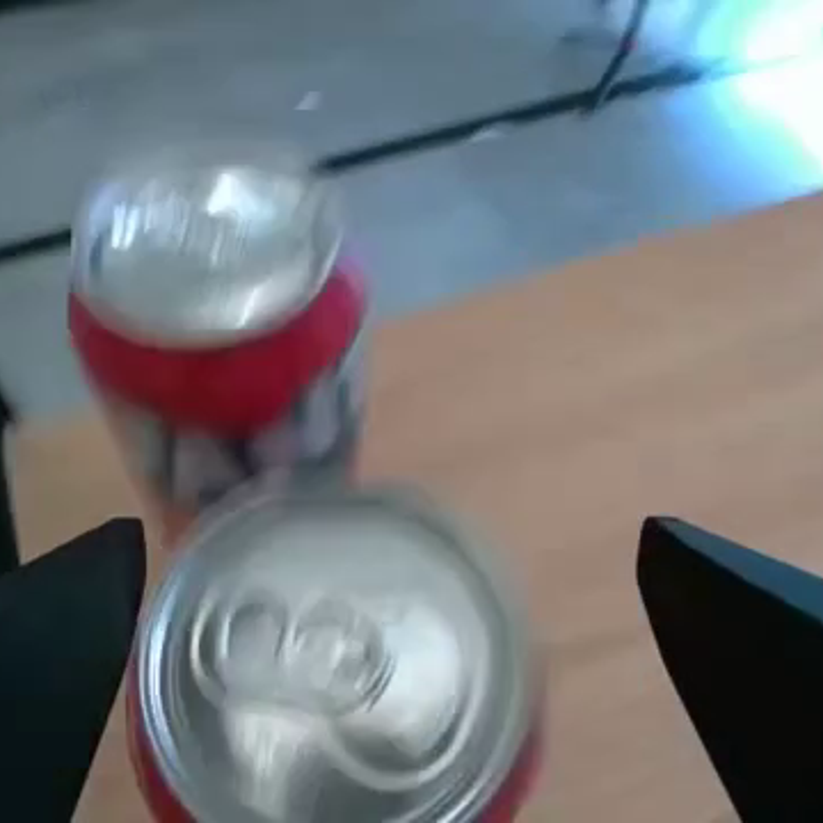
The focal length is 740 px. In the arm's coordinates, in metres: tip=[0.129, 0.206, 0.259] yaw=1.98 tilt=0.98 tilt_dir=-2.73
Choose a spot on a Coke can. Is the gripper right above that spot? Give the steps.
Coke can: pixel (213, 284)
Going straight down, the gripper lands at: (357, 740)
Gap right in the picture ≈ -0.029 m
Gap up in the picture ≈ 0.054 m
Picture right, in the arm's axes = (cos(yaw), sin(yaw)) = (cos(1.98), sin(1.98)) = (-0.398, 0.917)
Picture up, in the arm's axes = (-sin(yaw), cos(yaw)) = (-0.917, -0.398)
Move = gap right * picture right + gap up * picture up = -0.029 * (-0.398, 0.917) + 0.054 * (-0.917, -0.398) = (-0.038, -0.048) m
Goal = tip + move = (0.129, 0.206) + (-0.038, -0.048) = (0.091, 0.158) m
Distance to move = sqrt((-0.038)^2 + (-0.048)^2) = 0.061 m
Lined up (within 0.02 m)? 0.061 >= 0.02, so no
